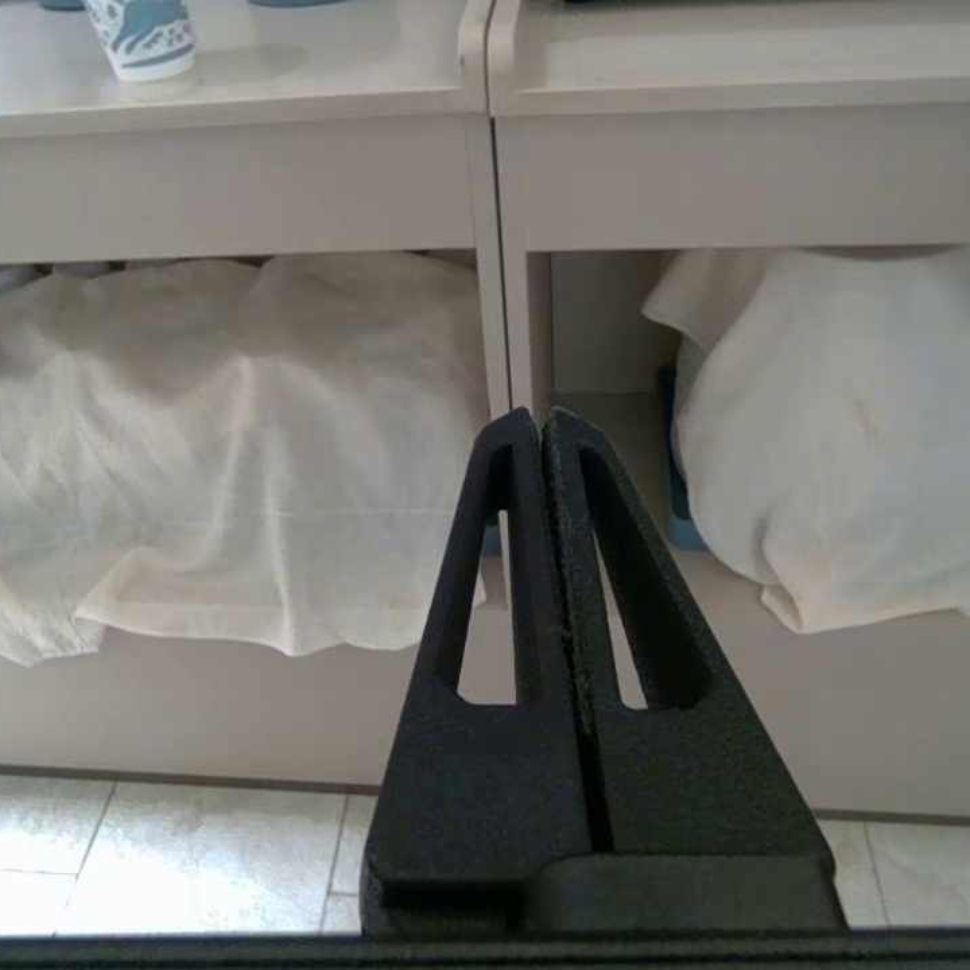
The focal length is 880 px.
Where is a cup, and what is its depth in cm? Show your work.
Location: (156, 45)
Edge pixels: (100, 41), (193, 41)
Size in pixels = 193 - 100 = 93 px
Real size ≈ 5.5 cm
Depth = focal length * real size / size in pixels = 880 * 5.5 / 93 = 52.0 cm
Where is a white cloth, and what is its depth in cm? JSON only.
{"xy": [162, 442], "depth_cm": 84.6}
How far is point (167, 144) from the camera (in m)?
0.540
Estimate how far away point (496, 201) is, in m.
0.554
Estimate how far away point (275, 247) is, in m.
0.588
